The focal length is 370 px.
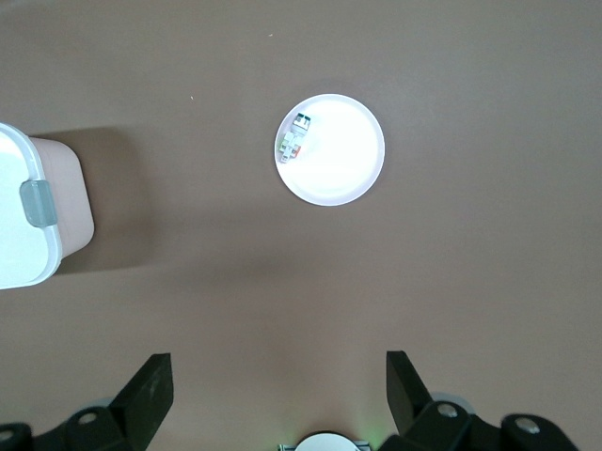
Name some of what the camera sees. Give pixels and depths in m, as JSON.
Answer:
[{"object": "pink plate", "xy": [348, 173], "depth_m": 0.628}, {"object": "white lidded box", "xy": [20, 216], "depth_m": 0.509}]

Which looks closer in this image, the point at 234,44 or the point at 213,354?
the point at 234,44

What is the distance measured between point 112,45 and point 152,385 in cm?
65.7

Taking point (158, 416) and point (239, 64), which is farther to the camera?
point (239, 64)

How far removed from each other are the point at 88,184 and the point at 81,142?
0.247ft

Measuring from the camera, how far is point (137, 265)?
0.684m

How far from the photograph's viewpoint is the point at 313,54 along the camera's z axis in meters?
0.596

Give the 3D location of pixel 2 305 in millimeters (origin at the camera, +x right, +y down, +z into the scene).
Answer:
(-596, 156, 714)

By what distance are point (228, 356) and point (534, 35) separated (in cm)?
77.5

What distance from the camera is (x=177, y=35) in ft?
1.967

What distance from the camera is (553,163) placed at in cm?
61.3

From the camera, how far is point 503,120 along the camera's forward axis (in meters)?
0.603

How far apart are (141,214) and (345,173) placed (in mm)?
377

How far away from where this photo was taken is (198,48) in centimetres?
60.2

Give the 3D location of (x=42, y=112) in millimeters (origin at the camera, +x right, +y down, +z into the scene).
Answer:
(-458, -202, 635)

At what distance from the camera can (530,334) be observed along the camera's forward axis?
2.215ft

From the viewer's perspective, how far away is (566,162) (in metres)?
0.611

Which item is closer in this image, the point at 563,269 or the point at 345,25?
the point at 345,25
